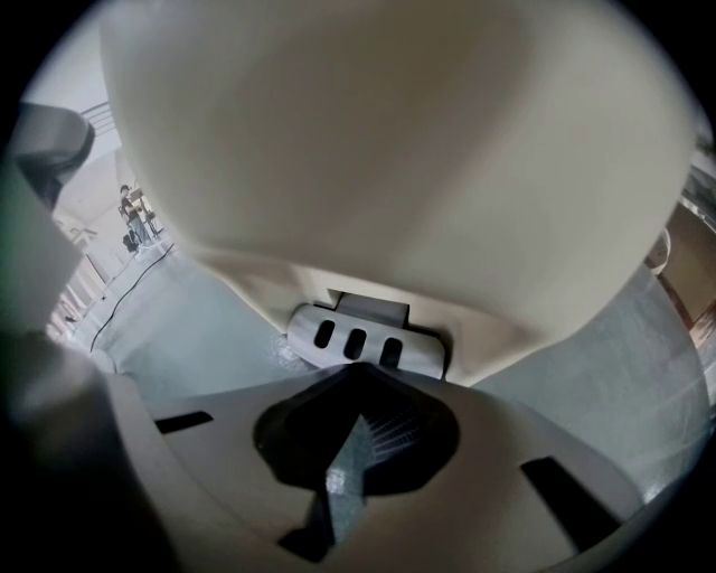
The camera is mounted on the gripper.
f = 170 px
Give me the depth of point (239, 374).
17.5 centimetres.
